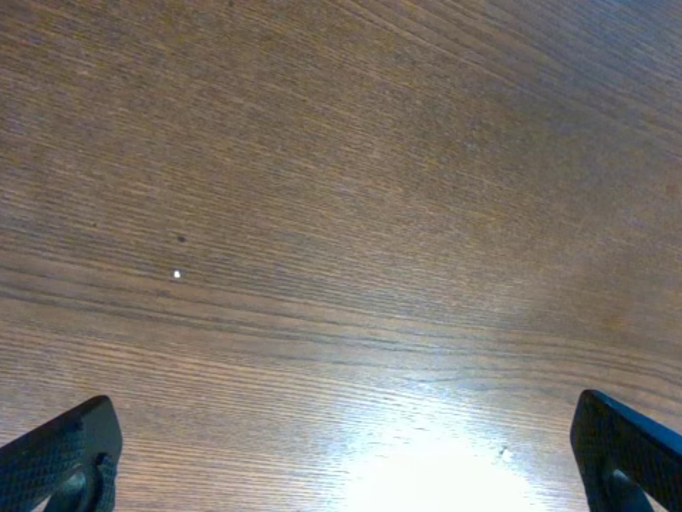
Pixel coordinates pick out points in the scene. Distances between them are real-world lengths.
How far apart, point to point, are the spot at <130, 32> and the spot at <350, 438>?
~22.3 centimetres.

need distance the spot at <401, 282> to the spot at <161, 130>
~13.8 centimetres.

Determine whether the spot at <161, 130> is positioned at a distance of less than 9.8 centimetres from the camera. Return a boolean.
False

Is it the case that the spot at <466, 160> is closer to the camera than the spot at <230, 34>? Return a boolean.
False

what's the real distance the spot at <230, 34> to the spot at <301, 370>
~16.3 centimetres.

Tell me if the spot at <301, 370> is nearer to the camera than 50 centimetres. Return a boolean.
True

